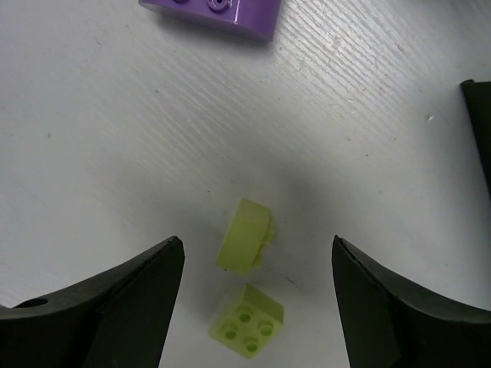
### Ranking the lime brick at (252, 319) and the purple lego at (251, 19) by distance from the camera, which comes out farther?
lime brick

### Would you mind estimating how wide the lime brick at (252, 319) is (mm)? A rough figure will do.
42

